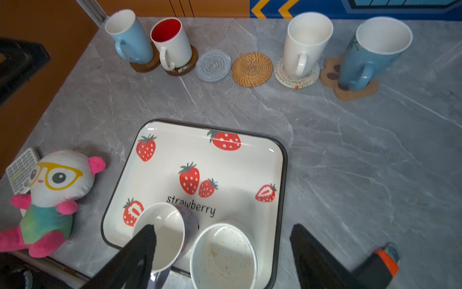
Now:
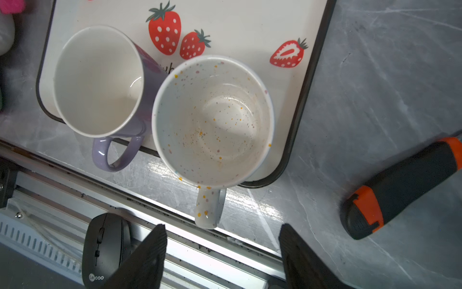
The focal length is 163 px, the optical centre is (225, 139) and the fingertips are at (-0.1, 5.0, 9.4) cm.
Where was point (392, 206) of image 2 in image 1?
out of view
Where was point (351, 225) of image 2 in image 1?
out of view
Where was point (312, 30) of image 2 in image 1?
[277, 179]
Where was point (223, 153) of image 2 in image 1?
[230, 269]
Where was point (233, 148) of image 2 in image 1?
[237, 265]
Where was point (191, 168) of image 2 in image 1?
[209, 287]
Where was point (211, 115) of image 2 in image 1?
[220, 239]
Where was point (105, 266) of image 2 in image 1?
out of view
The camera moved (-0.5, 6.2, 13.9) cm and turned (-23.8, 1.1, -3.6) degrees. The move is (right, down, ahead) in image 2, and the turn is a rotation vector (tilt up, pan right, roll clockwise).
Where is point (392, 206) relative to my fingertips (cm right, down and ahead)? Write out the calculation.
Match in image 1: out of view, so can't triangulate
Depth by eye ≈ 17.0 cm
Right of the camera ≈ 17.5 cm
Down from the camera ≈ 6.5 cm
From the fingertips = (right, down, depth) − fingertips = (17.5, 6.5, 17.0) − (-0.1, 5.0, 9.4) = (17.6, 1.5, 7.6) cm
Is that point where the fingertips would close? no
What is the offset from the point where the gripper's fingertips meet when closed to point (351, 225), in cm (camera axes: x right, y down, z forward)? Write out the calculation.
Match in image 1: out of view, so can't triangulate
Depth by eye ≈ 17.5 cm
Right of the camera ≈ 13.6 cm
Down from the camera ≈ 8.6 cm
From the fingertips = (right, down, depth) − fingertips = (13.6, 8.6, 17.5) − (-0.1, 5.0, 9.4) = (13.7, 3.6, 8.1) cm
Is that point where the fingertips would close? no
